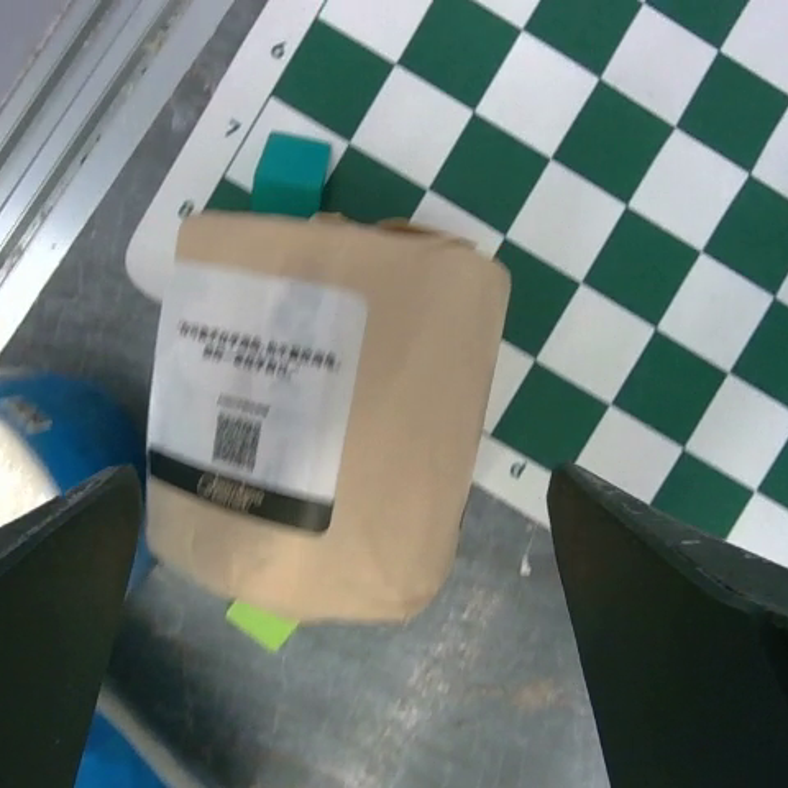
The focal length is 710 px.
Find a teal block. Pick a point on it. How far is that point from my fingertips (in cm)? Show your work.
Where the fingertips would meet: pixel (343, 485), depth ≈ 14.9 cm
Teal block: pixel (291, 173), depth ≈ 27.0 cm
Ahead = object depth - fingertip depth = 27.0 - 14.9 = 12.1 cm
Right of the fingertips ≈ -2.1 cm
Down from the fingertips ≈ -10.3 cm
Straight-line distance = √(ahead² + right² + down²) = √(12.1² + (-2.1)² + (-10.3)²) = 16.0 cm
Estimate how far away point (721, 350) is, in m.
0.296
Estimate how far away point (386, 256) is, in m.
0.190
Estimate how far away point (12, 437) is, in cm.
19.3
